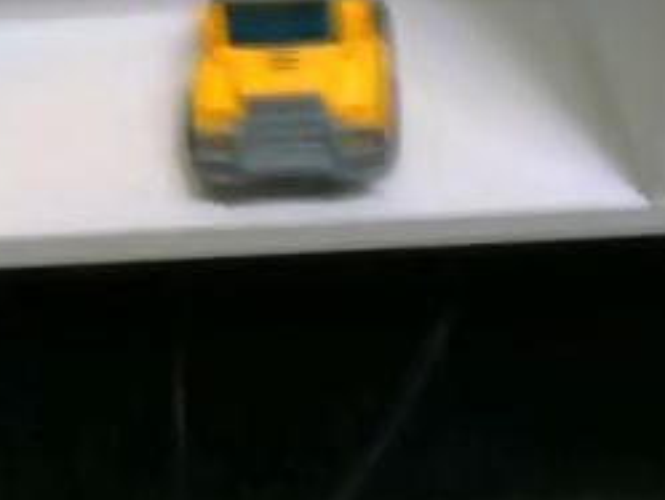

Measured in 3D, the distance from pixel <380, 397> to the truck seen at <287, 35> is 5.6 inches.
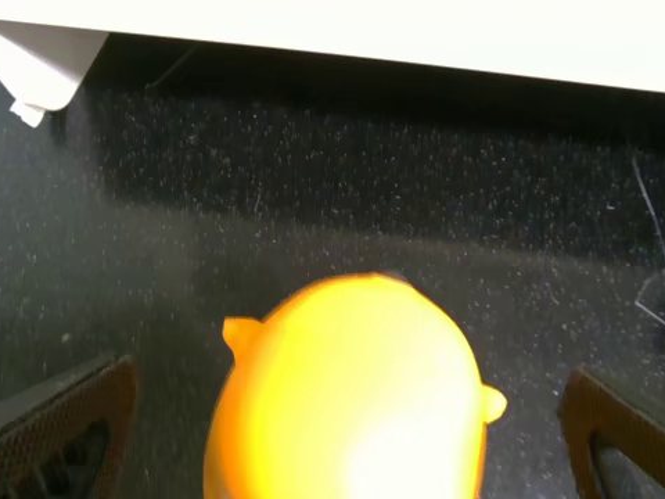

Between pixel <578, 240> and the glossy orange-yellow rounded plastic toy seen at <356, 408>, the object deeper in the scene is pixel <578, 240>.
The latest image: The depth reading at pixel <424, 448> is 3.1 inches.
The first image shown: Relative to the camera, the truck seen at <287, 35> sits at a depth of 9.9 inches.
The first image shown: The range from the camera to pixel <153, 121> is 12.1 inches.
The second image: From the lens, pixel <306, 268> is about 9.6 inches away.
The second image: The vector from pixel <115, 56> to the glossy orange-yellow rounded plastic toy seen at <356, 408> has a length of 13.3 inches.
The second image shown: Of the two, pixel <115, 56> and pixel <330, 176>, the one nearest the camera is pixel <330, 176>.
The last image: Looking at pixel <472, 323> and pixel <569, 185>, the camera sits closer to pixel <472, 323>.
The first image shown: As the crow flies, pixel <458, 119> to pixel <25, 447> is 7.7 inches.
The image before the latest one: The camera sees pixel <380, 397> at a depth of 12.8 inches.
